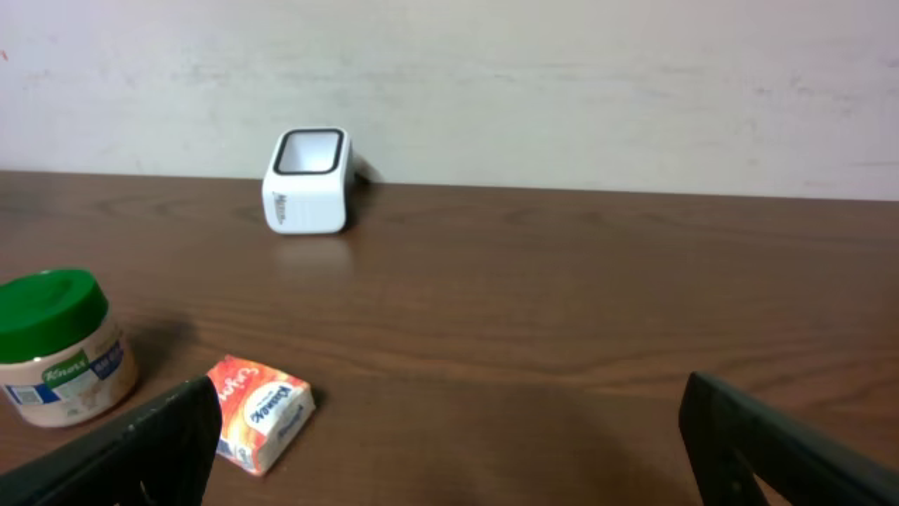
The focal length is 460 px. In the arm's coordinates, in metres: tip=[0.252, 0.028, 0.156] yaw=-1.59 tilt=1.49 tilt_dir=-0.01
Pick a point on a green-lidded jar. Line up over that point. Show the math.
Green-lidded jar: at (66, 359)
Where the gripper would land: below the picture
Gap right in the picture ~ -0.232 m
Gap up in the picture ~ 0.136 m
Picture right, in the arm's axes = (cos(yaw), sin(yaw)) = (cos(-1.59), sin(-1.59)) = (-0.019, -1.000)
Picture up, in the arm's axes = (-sin(yaw), cos(yaw)) = (1.000, -0.019)
Move = gap right * picture right + gap up * picture up = -0.232 * (-0.019, -1.000) + 0.136 * (1.000, -0.019) = (0.140, 0.229) m
Target = tip + move = (0.252, 0.028) + (0.140, 0.229) = (0.392, 0.257) m
Distance to move = sqrt(0.140**2 + 0.229**2) = 0.268 m
Already lined up (within 0.02 m)? 0.268 >= 0.02, so no
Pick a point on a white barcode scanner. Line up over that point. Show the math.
White barcode scanner: at (306, 182)
Where the gripper would land: below the picture
Gap right in the picture ~ -0.152 m
Gap up in the picture ~ 0.384 m
Picture right, in the arm's axes = (cos(yaw), sin(yaw)) = (cos(-1.59), sin(-1.59)) = (-0.019, -1.000)
Picture up, in the arm's axes = (-sin(yaw), cos(yaw)) = (1.000, -0.019)
Move = gap right * picture right + gap up * picture up = -0.152 * (-0.019, -1.000) + 0.384 * (1.000, -0.019) = (0.387, 0.145) m
Target = tip + move = (0.252, 0.028) + (0.387, 0.145) = (0.639, 0.173) m
Distance to move = sqrt(0.387**2 + 0.145**2) = 0.413 m
Already lined up (within 0.02 m)? 0.413 >= 0.02, so no
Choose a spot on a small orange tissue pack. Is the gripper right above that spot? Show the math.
Small orange tissue pack: at (267, 402)
Where the gripper would land: below the picture
Gap right in the picture ~ -0.113 m
Gap up in the picture ~ 0.127 m
Picture right, in the arm's axes = (cos(yaw), sin(yaw)) = (cos(-1.59), sin(-1.59)) = (-0.019, -1.000)
Picture up, in the arm's axes = (-sin(yaw), cos(yaw)) = (1.000, -0.019)
Move = gap right * picture right + gap up * picture up = -0.113 * (-0.019, -1.000) + 0.127 * (1.000, -0.019) = (0.129, 0.111) m
Target = tip + move = (0.252, 0.028) + (0.129, 0.111) = (0.381, 0.139) m
Distance to move = sqrt(0.129**2 + 0.111**2) = 0.170 m
Lined up (within 0.02 m)? 0.170 >= 0.02, so no
